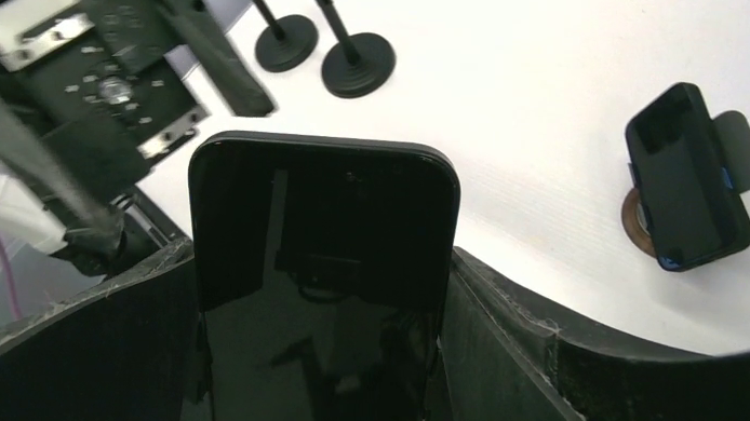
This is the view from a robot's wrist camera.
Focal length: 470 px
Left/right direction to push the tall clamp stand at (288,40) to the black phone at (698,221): right.
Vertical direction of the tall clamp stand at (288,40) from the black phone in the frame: up
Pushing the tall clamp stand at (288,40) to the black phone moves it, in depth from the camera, closer
